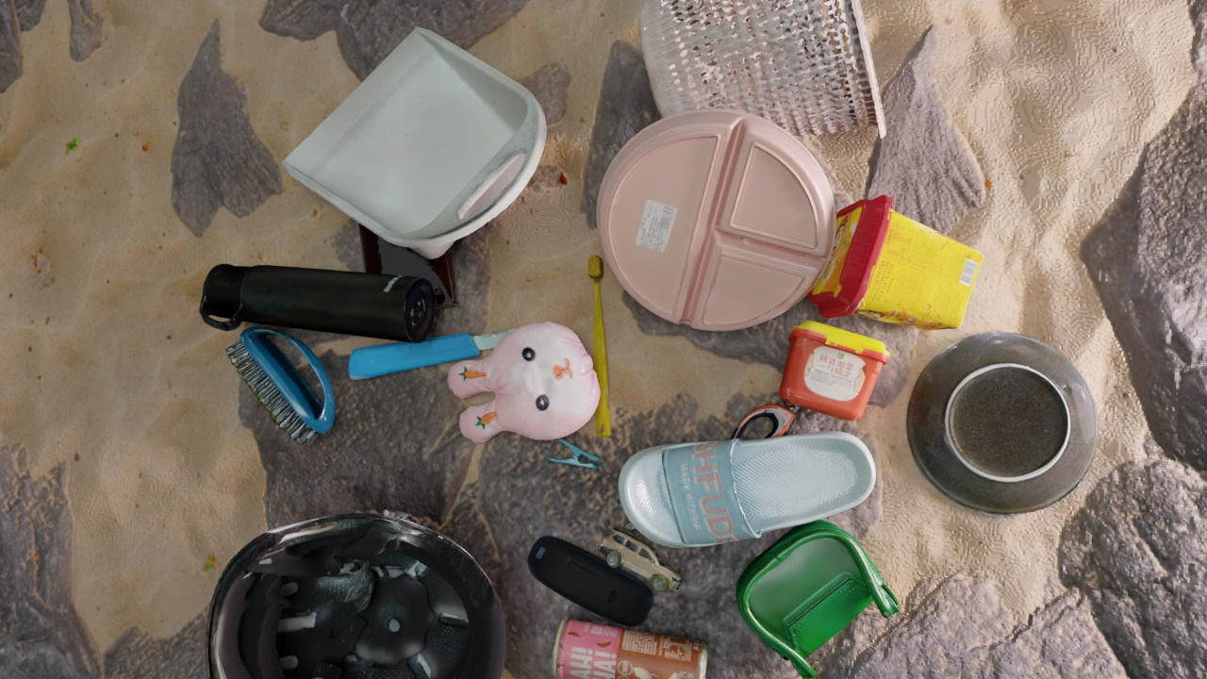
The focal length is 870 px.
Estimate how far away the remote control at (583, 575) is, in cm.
87.5
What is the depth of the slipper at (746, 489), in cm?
82.3
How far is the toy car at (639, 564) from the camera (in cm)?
86.1
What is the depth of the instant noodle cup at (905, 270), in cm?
82.3
